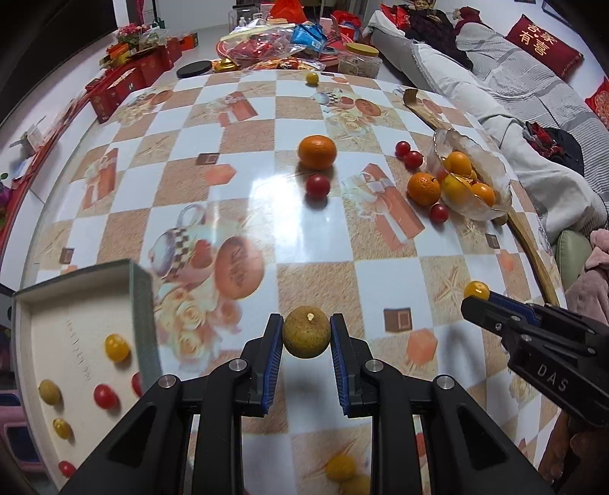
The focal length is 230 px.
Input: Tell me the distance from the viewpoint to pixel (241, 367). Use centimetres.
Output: 7.2
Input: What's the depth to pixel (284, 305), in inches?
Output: 6.8
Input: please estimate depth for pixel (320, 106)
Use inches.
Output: 11.1
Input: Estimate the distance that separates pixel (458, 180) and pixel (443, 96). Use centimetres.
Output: 38.7
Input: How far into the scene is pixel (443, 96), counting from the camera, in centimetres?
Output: 37.0
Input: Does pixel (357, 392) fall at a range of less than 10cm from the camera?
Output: yes
